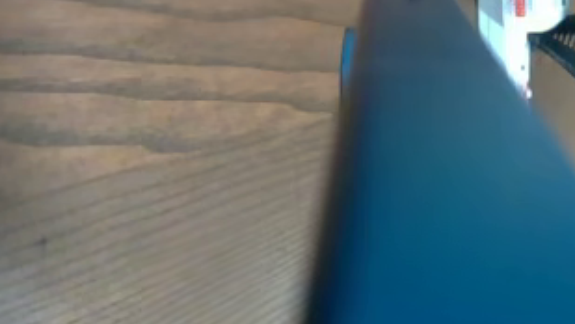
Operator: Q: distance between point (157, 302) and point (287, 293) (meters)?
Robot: Point (157, 302) and point (287, 293) sit about 0.081 m from each other.
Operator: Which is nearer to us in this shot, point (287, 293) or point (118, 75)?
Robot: Of the two, point (287, 293) and point (118, 75), the one nearest the camera is point (118, 75).
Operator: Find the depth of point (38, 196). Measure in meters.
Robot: The camera is separated from point (38, 196) by 0.208 m.
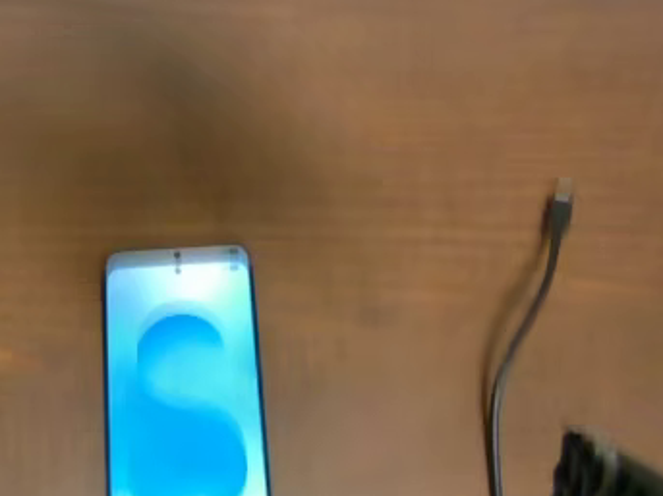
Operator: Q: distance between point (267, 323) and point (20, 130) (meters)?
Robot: Point (267, 323) and point (20, 130) sit about 0.169 m from each other.
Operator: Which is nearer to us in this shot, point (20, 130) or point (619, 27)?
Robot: Of the two, point (20, 130) and point (619, 27), the one nearest the camera is point (20, 130).
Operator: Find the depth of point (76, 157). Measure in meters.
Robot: The camera is separated from point (76, 157) by 0.325 m.
